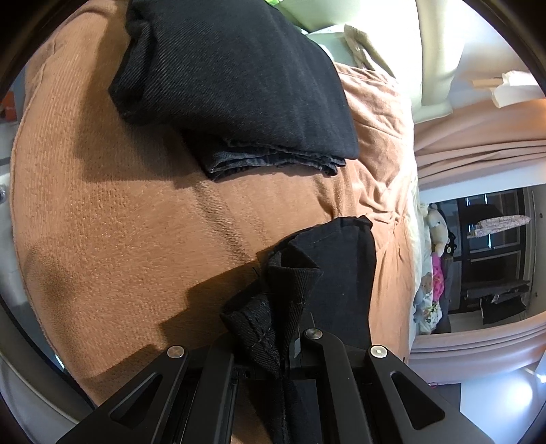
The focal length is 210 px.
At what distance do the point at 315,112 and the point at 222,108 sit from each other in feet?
0.39

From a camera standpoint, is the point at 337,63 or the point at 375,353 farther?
the point at 337,63

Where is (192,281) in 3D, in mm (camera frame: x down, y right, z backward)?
(22, -39, -95)

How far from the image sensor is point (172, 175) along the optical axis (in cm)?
9.3

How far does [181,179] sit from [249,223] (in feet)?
0.18

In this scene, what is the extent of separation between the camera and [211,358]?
63mm

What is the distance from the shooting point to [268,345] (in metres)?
0.07

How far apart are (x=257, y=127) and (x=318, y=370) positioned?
100 mm

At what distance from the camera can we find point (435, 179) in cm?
114.6

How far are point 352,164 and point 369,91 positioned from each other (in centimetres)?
15.6

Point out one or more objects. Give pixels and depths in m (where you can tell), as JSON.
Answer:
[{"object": "brown bedspread", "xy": [119, 222], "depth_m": 0.070}, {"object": "dark shelf", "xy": [491, 260]}, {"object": "black pants", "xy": [290, 283]}]

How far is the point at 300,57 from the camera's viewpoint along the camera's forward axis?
155 millimetres

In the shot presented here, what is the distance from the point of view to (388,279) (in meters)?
0.48

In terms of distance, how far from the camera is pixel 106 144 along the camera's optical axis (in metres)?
0.06

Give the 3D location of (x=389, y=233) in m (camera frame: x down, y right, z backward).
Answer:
(-0.009, 0.323, -0.527)

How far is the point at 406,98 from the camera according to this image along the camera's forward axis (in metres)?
0.33

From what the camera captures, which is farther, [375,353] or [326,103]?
[326,103]

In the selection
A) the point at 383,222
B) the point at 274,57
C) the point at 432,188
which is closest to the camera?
the point at 274,57
